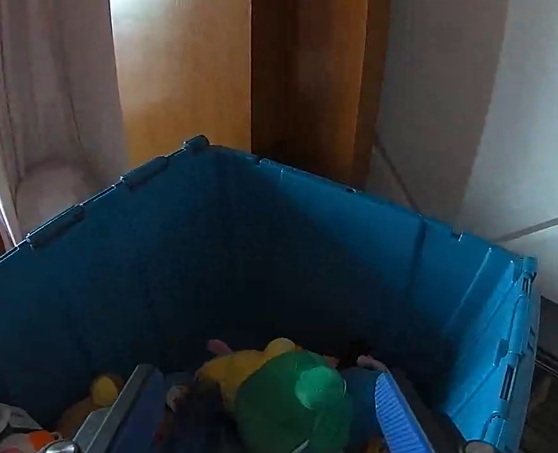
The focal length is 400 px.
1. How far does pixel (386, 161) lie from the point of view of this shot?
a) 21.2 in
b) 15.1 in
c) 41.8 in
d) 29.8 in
a
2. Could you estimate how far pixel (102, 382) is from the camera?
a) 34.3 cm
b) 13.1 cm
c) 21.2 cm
a
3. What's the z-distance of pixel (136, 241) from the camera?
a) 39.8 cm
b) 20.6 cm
a
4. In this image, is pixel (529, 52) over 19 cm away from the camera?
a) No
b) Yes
b
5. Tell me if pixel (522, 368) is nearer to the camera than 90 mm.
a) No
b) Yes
a
